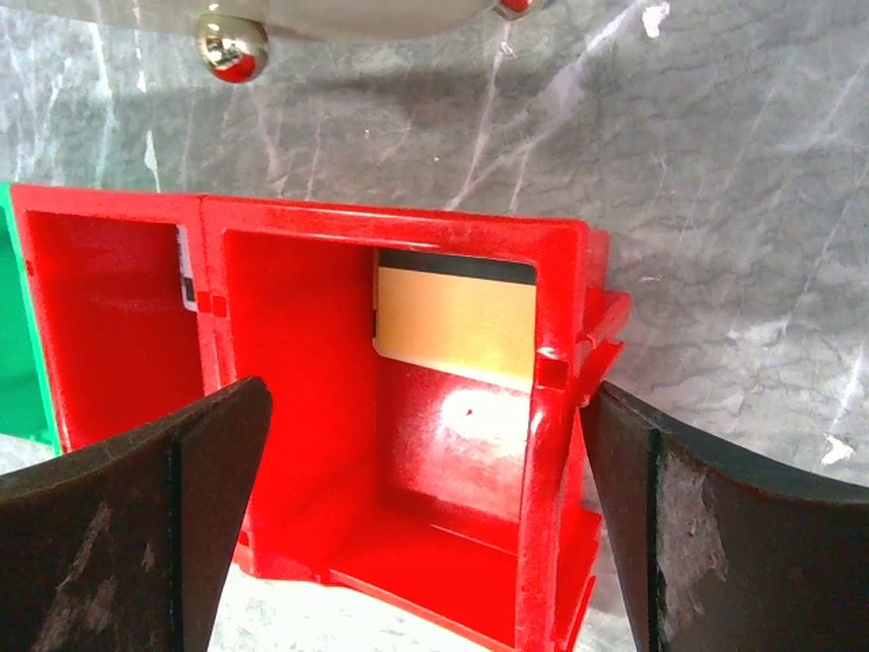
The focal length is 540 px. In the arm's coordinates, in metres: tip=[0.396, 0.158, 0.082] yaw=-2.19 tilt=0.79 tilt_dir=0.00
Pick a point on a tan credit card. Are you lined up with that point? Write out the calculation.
Tan credit card: pixel (454, 313)
Spot straight below the gripper: (509, 336)
Gap right in the image: about -0.023 m
Gap up in the image: about 0.005 m
Image right, in the arm's axes = (cos(yaw), sin(yaw)) = (cos(-2.19), sin(-2.19)) = (-0.580, -0.814)
Image up, in the arm's axes = (-sin(yaw), cos(yaw)) = (0.814, -0.580)
Move = gap right * image right + gap up * image up = -0.023 * (-0.580, -0.814) + 0.005 * (0.814, -0.580) = (0.017, 0.016) m
Target = tip + move = (0.396, 0.158) + (0.017, 0.016) = (0.413, 0.174) m
Distance to move = sqrt(0.017^2 + 0.016^2) = 0.023 m
Lined up (within 0.02 m)? 0.023 >= 0.02, so no
